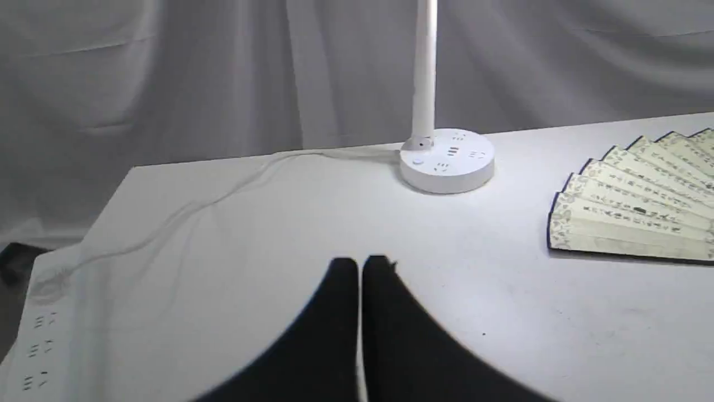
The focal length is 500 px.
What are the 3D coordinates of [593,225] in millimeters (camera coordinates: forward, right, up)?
(638, 305, -67)

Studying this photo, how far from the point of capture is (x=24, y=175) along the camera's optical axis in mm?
1857

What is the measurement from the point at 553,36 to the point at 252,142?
39.55 inches

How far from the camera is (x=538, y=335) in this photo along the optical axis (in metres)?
0.515

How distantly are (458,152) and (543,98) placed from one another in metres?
1.002

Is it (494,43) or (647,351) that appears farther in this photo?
(494,43)

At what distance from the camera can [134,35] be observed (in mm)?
1573

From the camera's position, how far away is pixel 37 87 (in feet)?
5.545

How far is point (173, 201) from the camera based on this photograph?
2.640 ft

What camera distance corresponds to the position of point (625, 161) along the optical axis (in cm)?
74.5

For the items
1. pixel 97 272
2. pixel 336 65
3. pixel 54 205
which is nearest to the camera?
pixel 97 272

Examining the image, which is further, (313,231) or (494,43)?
(494,43)

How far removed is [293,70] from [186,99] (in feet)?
1.288

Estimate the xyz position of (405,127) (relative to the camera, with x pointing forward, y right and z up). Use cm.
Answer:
(161.1, 17.5, 14.4)

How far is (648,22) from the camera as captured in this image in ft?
4.994

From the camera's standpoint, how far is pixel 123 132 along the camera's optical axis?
1752mm

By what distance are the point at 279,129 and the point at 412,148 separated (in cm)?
90.8

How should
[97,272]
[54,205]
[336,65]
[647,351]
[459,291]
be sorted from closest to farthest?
[647,351], [459,291], [97,272], [336,65], [54,205]

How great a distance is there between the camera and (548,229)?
0.636 m

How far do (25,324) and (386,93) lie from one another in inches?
45.31

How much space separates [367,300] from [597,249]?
1.934ft

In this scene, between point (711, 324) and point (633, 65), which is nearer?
point (711, 324)

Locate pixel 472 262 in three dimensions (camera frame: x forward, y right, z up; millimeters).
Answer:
(613, 148, -111)
